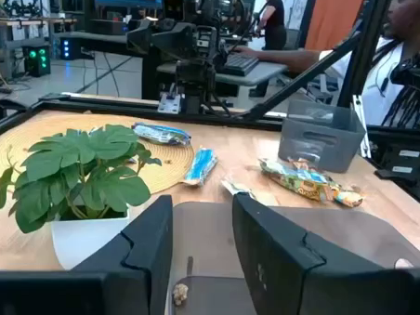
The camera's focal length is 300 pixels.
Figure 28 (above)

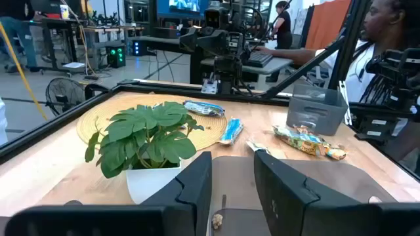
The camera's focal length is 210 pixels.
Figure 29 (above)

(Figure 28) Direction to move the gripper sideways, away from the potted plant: right.
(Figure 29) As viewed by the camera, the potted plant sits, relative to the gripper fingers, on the left.
